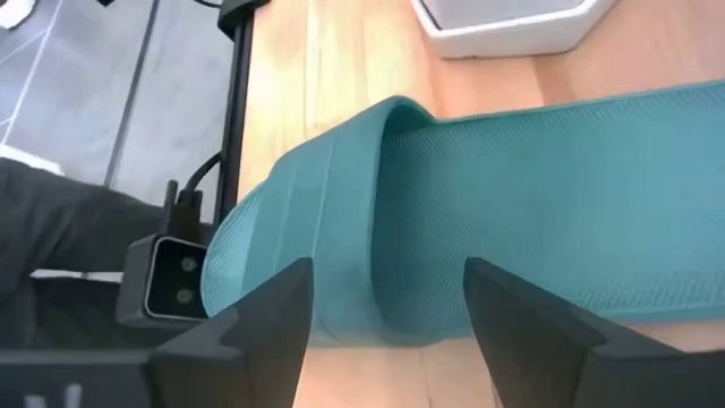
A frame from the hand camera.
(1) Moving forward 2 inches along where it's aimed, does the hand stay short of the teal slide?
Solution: No.
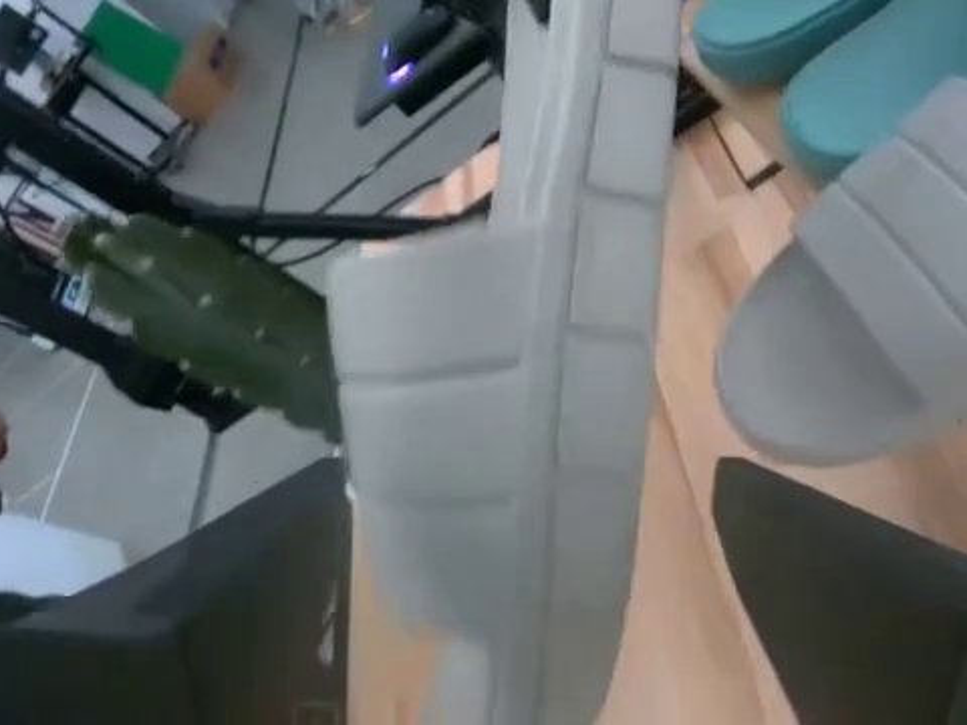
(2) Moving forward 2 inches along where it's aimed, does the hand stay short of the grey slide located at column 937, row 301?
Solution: Yes.
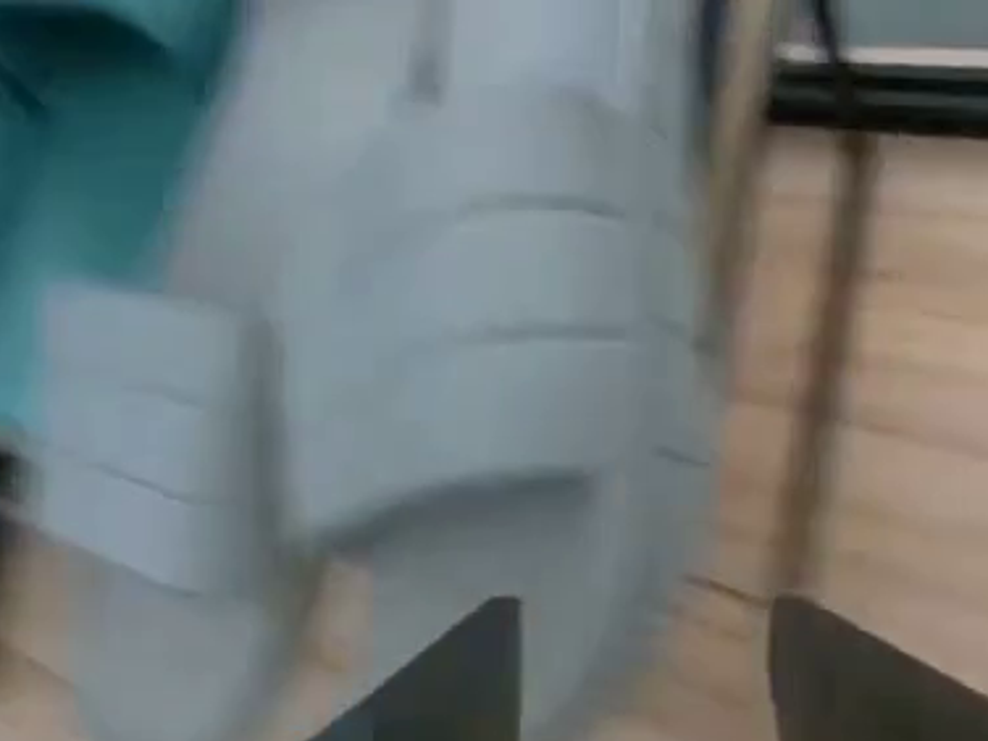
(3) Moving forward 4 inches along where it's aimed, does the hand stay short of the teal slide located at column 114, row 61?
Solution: Yes.
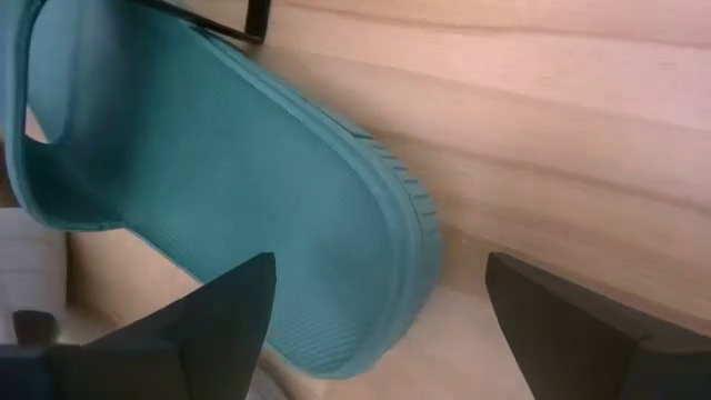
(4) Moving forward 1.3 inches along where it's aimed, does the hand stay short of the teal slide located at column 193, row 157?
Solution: Yes.
